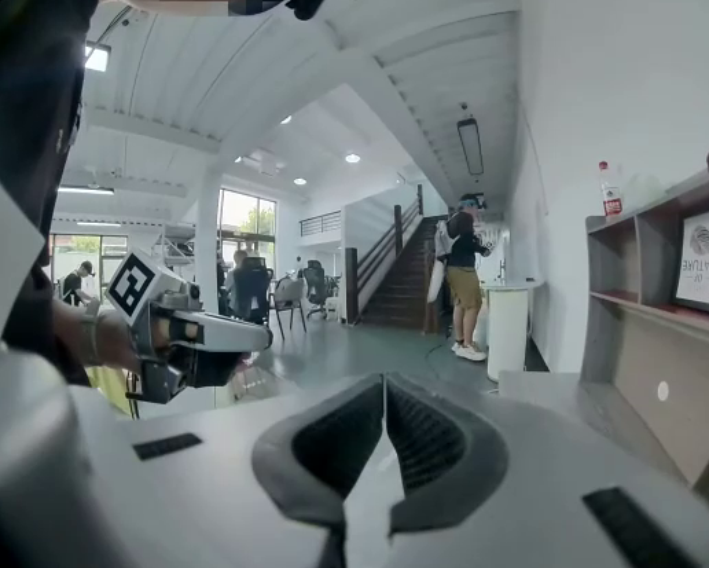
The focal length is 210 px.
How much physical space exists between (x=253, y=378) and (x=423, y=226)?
523.3 centimetres

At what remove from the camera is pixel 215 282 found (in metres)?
2.531

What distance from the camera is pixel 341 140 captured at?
4085mm

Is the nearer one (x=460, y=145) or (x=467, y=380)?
(x=467, y=380)

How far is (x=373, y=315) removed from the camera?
3.457 m

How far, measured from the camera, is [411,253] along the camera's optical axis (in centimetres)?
453.2

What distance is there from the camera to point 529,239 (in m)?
1.775

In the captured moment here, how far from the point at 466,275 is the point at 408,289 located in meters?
1.918

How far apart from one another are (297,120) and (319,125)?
45.0cm

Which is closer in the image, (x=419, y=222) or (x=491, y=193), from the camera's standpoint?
(x=491, y=193)

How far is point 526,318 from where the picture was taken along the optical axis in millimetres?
1175

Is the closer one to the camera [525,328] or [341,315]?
[525,328]

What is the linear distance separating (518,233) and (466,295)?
1.788 metres

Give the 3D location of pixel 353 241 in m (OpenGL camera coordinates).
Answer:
(-0.019, 0.739, -3.563)

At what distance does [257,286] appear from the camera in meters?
2.569

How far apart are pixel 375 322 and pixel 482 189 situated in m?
3.252

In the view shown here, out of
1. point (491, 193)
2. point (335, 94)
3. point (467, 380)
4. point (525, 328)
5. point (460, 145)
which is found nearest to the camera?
point (525, 328)

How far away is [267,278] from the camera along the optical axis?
2.633 m

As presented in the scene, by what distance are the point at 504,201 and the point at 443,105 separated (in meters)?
3.289

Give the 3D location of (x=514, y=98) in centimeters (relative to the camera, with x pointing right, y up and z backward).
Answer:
(149.4, 182.5, -121.2)

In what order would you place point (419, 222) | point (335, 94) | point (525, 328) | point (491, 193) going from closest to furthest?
point (525, 328), point (335, 94), point (491, 193), point (419, 222)

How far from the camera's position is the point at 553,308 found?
1.092 meters

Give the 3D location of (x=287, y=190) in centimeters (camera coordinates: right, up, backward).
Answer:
(-232.4, 313.7, -663.7)
